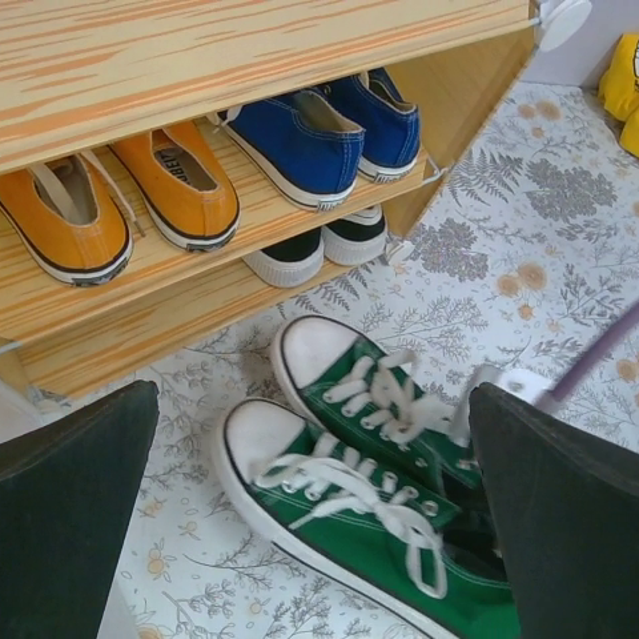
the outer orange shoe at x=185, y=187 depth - 33.8 centimetres.
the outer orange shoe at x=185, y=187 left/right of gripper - Left.
